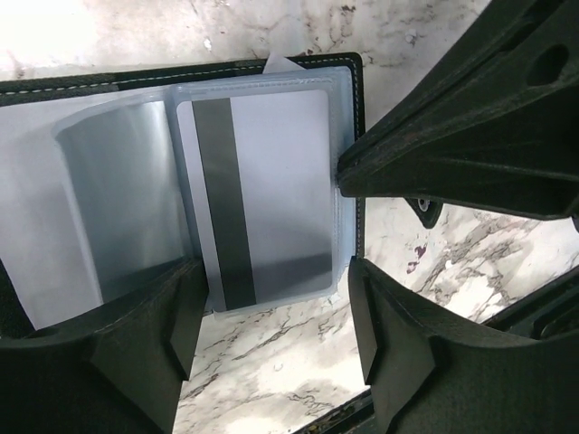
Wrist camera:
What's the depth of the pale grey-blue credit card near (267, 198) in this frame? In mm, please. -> Estimated at 137 mm.
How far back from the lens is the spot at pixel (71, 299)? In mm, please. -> 129 mm from the camera.
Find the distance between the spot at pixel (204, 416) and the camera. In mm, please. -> Estimated at 183 mm.
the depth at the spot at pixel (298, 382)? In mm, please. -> The spot at pixel (298, 382) sits about 209 mm away.
